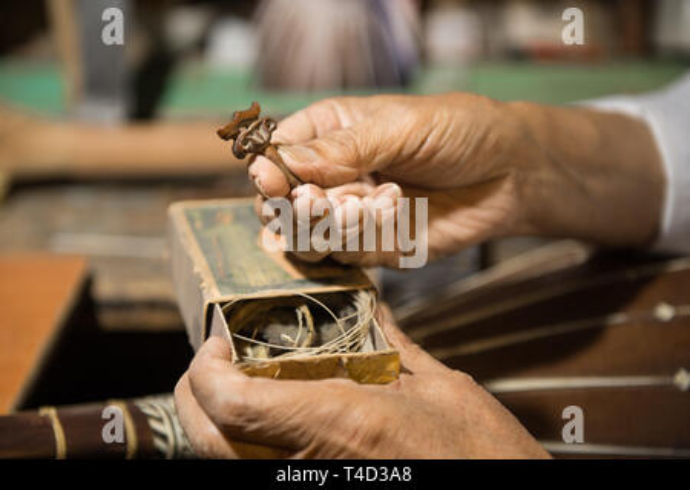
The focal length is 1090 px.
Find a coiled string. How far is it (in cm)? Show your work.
Position in the image: (302, 325)
Edges: (230, 333), (374, 320)
Apparent size = √((374 − 230)² + (333 − 320)²) = 145 px
Real size ≈ 6.2 cm
Distance = focal length × real size / apparent size = 1090 × 6.2 / 145 = 46.6 cm
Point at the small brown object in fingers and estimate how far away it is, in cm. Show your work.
Position in the image: (255, 140)
Edges: (233, 114), (295, 186)
Apparent size = √((295 − 233)² + (186 − 114)²) = 95 px
Real size ≈ 3.9 cm
Distance = focal length × real size / apparent size = 1090 × 3.9 / 95 = 44.7 cm
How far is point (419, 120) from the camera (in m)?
0.511
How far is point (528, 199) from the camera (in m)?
0.587
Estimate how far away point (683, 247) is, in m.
0.630
